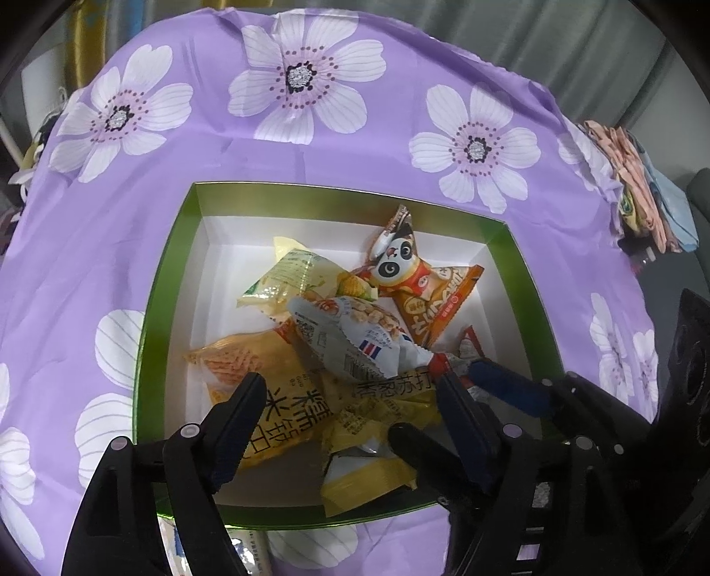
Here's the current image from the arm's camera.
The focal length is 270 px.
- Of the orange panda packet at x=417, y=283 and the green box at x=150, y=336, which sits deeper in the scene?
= orange panda packet
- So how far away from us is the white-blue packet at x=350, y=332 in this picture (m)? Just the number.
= 0.140
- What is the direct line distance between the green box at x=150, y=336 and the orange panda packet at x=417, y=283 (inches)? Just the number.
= 6.7
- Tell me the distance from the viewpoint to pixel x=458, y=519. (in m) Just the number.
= 0.066
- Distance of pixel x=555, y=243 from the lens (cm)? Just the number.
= 37.0
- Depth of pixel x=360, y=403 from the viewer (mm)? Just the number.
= 141
